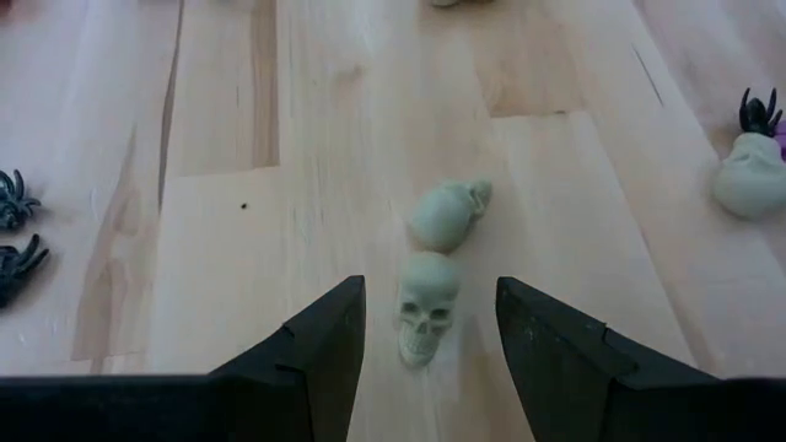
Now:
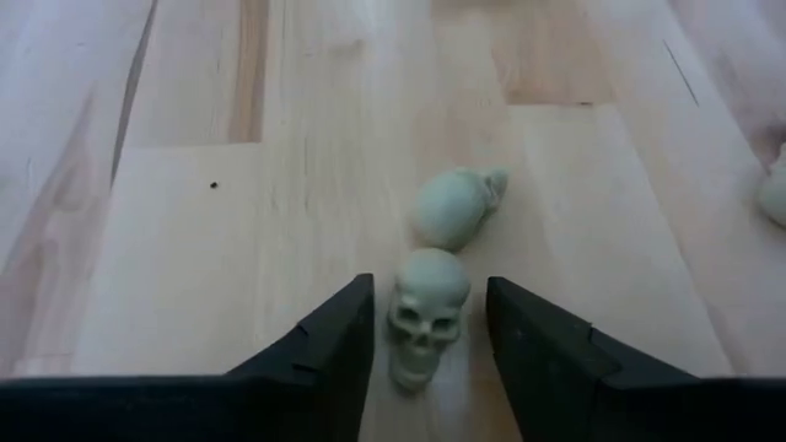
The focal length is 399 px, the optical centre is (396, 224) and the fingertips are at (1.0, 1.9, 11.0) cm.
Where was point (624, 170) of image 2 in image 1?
[595, 171]
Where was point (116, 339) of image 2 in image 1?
[177, 339]
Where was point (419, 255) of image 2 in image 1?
[417, 258]
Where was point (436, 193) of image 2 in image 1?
[430, 205]
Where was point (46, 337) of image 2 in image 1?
[123, 338]
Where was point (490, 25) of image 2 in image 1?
[474, 42]
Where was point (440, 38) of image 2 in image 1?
[429, 58]
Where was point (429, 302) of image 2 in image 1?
[426, 296]
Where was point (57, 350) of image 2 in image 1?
[132, 349]
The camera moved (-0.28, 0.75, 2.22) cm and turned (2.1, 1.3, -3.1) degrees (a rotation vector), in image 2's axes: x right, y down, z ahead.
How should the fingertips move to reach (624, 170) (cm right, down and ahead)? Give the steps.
In image 1: (595, 171)
Lens distortion: small
With the camera's turn undone = (595, 171) rotated by (-2.1, -1.3, 3.1) degrees = (585, 197)
Parallax in x = 585 - 624 = -39 px
Pixels from centre = 585 - 396 = 189 px
Depth = (focal length × move right - pixels from centre × move ahead) / parallax = (399 × (-0.28) - 189 × 2.22) / (-39) = (-111.72 - 419.58) / (-39) = -531.3 / (-39) = 13.6 cm
Right of the camera = (x - centre x) × depth / focal length = (624 - 396) × 13.6 / 399 = 7.8 cm
Down from the camera = (y - centre y) × depth / focal length = (170 - 224) × 13.6 / 399 = -1.8 cm
From the fingertips = (right, down, depth) - fingertips = (7.8, -1.8, 13.6) - (1.0, 1.9, 11.0) = (6.8, -3.7, 2.6) cm
Would closing now pinch that exact spot? no
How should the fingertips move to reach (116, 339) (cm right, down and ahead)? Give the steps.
In image 1: (177, 339)
Lens distortion: small
With the camera's turn undone = (177, 339) rotated by (-2.1, -1.3, 3.1) degrees = (156, 344)
Parallax in x = 156 - 116 = 40 px
Pixels from centre = 156 - 396 = -240 px
Depth = (focal length × move right - pixels from centre × move ahead) / parallax = (399 × (-0.28) - (-240) × 2.22) / 40 = (-111.72 - (-532.8)) / 40 = 421.08 / 40 = 10.5 cm
Right of the camera ≈ -7.5 cm
Down from the camera ≈ 3.1 cm
From the fingertips = (right, down, depth) - fingertips = (-7.5, 3.1, 10.5) - (1.0, 1.9, 11.0) = (-8.5, 1.2, -0.5) cm
Would closing now pinch that exact spot? no
